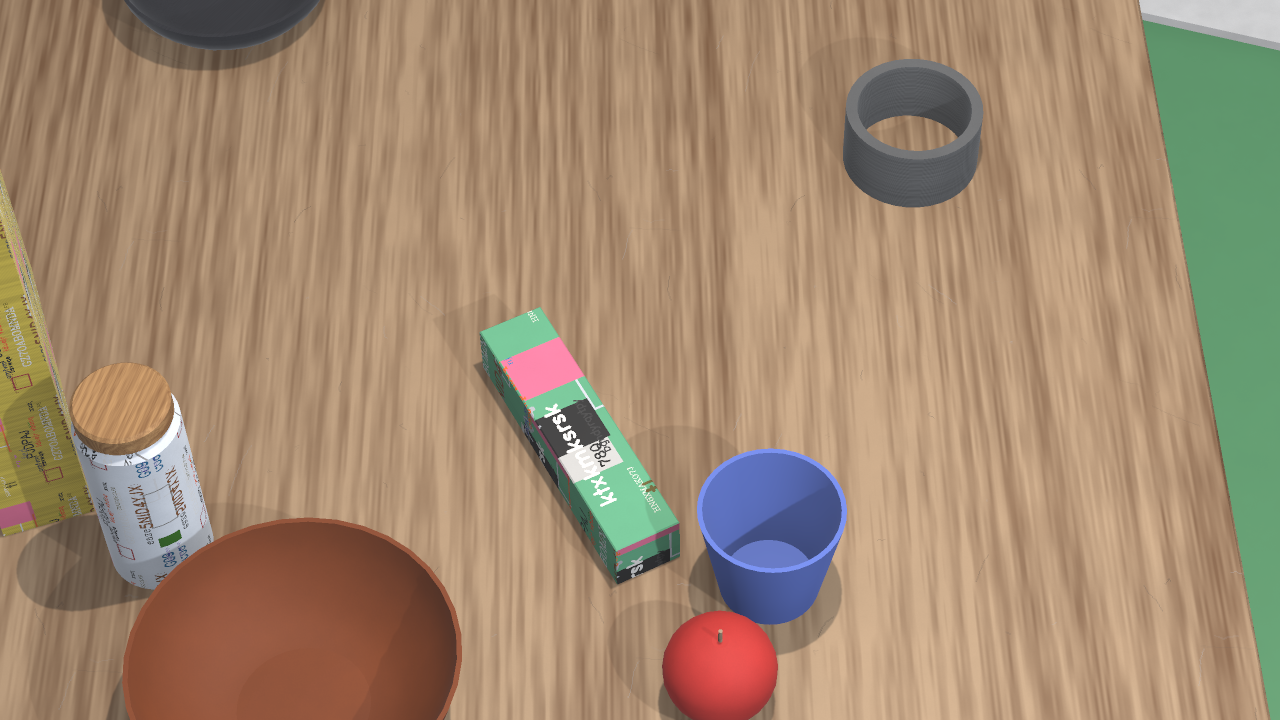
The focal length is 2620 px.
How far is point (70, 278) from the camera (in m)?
1.724
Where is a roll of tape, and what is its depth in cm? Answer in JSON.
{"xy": [920, 99], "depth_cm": 178.5}
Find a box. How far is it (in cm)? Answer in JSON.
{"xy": [580, 446], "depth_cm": 158.8}
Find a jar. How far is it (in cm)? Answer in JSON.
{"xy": [139, 471], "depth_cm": 147.4}
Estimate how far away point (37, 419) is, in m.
1.526
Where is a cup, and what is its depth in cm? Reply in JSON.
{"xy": [771, 531], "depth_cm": 157.9}
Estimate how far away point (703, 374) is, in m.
1.667
